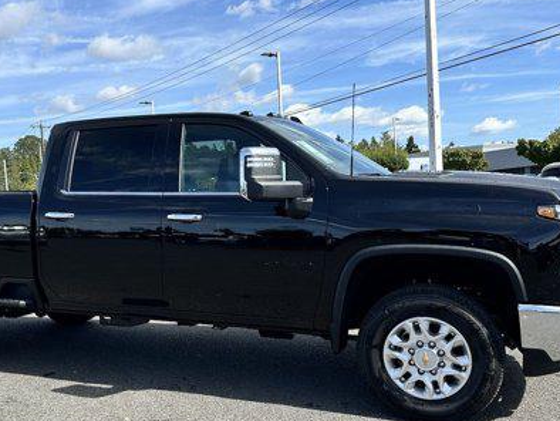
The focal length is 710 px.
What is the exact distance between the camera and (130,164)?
17.0 ft

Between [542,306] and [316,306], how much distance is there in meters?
1.33

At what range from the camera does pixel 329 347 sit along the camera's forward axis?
6.23 meters

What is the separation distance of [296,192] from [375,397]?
1.44 metres

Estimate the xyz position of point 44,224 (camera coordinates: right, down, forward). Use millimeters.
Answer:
(-1790, 100, 5266)

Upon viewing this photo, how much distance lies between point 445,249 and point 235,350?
8.70ft

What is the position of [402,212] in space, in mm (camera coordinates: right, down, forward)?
(733, 16, 4321)

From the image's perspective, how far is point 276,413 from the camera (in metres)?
4.52

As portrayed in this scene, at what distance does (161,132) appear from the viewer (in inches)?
204

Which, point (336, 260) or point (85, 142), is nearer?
point (336, 260)

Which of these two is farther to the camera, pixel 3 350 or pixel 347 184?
pixel 3 350

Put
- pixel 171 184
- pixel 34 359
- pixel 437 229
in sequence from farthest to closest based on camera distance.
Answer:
pixel 34 359, pixel 171 184, pixel 437 229

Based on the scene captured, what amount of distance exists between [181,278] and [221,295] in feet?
1.04

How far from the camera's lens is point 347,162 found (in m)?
5.13

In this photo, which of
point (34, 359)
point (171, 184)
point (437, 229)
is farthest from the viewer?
point (34, 359)

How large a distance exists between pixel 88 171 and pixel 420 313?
2675mm

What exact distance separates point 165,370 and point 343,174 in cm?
221

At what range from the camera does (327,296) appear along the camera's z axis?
4.52m

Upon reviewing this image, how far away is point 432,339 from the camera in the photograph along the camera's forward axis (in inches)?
169

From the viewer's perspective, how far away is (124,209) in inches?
199

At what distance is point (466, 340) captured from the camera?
13.9 feet

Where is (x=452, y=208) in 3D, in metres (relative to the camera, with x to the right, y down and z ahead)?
(1.00, -0.01, 4.23)

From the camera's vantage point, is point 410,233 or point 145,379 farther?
point 145,379
